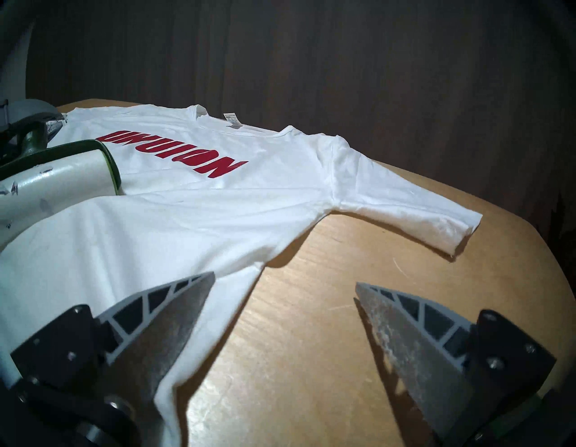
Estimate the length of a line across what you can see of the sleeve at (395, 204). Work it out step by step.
True size ≈ 15.8 cm
Edges: (331, 169), (461, 241)
Size in pixels = √((461 - 331)² + (241 - 169)²) = 149 px
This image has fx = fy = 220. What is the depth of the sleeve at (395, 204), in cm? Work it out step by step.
Distance from the camera = focal length · true size / size in pixels = 220 · 15.8 / 149 = 23.3 cm
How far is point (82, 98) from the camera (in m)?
1.355
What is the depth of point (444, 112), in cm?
71.1
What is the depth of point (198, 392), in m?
0.074
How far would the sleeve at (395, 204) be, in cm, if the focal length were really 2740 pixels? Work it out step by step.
Distance from the camera = focal length · true size / size in pixels = 2740 · 15.8 / 149 = 290.6 cm
